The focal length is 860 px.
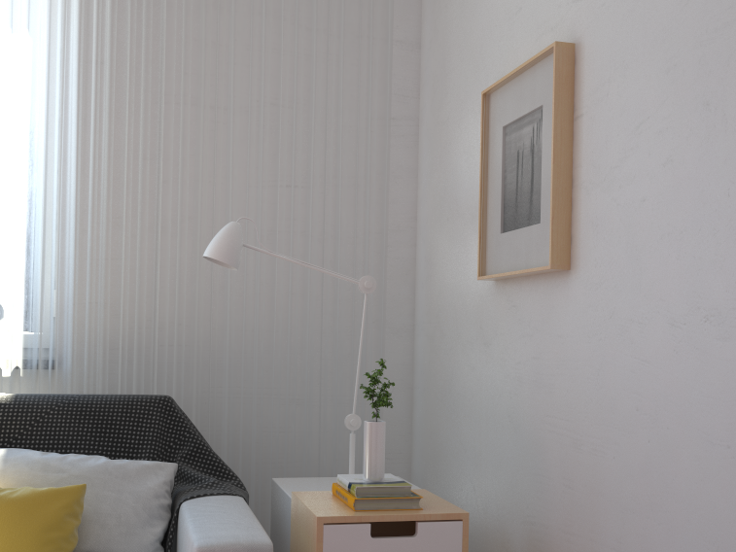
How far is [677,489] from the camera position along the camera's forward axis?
62.0 inches

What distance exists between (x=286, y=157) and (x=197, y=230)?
383mm

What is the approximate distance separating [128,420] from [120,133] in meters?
0.93

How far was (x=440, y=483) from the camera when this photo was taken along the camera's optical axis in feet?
8.98

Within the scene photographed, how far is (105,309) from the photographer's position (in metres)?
2.73

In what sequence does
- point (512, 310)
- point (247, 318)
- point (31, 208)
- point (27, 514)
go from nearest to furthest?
point (27, 514) → point (512, 310) → point (31, 208) → point (247, 318)

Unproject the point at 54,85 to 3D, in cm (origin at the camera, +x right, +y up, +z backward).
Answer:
(-98, 60, -271)

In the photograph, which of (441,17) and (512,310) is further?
(441,17)

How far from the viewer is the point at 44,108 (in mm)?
2722

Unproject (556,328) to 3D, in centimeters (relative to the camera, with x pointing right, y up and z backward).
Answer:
(45, -13, -205)

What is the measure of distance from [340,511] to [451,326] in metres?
0.97

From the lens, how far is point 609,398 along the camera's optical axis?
1813mm

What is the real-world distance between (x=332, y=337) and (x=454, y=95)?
879 millimetres

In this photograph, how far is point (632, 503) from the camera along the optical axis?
1709 millimetres

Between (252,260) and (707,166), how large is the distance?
1.62 metres

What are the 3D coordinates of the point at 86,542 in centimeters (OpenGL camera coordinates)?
(-69, -65, -204)

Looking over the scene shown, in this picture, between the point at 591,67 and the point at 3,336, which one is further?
the point at 3,336

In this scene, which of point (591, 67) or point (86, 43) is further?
point (86, 43)

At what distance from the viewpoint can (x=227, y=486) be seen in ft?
7.55

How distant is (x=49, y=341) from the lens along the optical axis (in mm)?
2650

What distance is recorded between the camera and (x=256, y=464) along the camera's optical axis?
282 cm

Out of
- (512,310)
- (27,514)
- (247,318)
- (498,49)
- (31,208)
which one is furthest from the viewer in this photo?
(247,318)

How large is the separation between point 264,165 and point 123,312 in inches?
26.4
